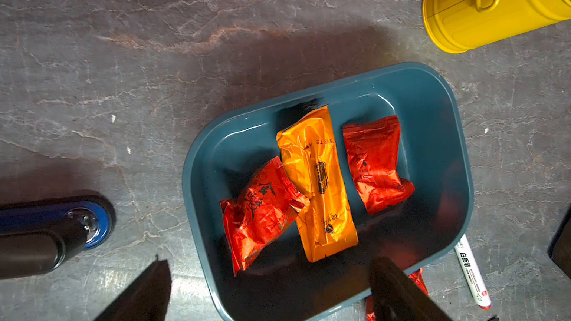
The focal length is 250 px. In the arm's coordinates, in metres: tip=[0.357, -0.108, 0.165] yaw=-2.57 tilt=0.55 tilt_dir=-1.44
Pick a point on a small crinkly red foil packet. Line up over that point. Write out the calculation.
Small crinkly red foil packet: pixel (259, 215)
Where the gripper would land: (232, 189)
Error right in the image: about 0.018 m
Error up in the image: about -0.014 m
Image right, in the arm's axes = (cos(yaw), sin(yaw)) = (cos(-2.57), sin(-2.57)) = (-0.841, -0.541)
Image up, in the arm's axes = (-sin(yaw), cos(yaw)) = (0.541, -0.841)
Move = error right * image right + error up * image up = 0.018 * (-0.841, -0.541) + (-0.014) * (0.541, -0.841) = (-0.023, 0.002) m
Goal = tip + move = (0.357, -0.108) + (-0.023, 0.002) = (0.334, -0.106) m
Distance to move = sqrt((-0.023)^2 + 0.002^2) = 0.023 m
Already lined up (within 0.02 m)? 0.023 >= 0.02, so no
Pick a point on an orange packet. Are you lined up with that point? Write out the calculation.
Orange packet: pixel (306, 142)
Where the gripper would land: (232, 189)
Error right in the image: about 0.065 m
Error up in the image: about 0.042 m
Image right, in the arm's axes = (cos(yaw), sin(yaw)) = (cos(-2.57), sin(-2.57)) = (-0.841, -0.541)
Image up, in the arm's axes = (-sin(yaw), cos(yaw)) = (0.541, -0.841)
Move = error right * image right + error up * image up = 0.065 * (-0.841, -0.541) + 0.042 * (0.541, -0.841) = (-0.032, -0.070) m
Goal = tip + move = (0.357, -0.108) + (-0.032, -0.070) = (0.325, -0.178) m
Distance to move = sqrt((-0.032)^2 + (-0.070)^2) = 0.077 m
Lined up (within 0.02 m)? 0.077 >= 0.02, so no
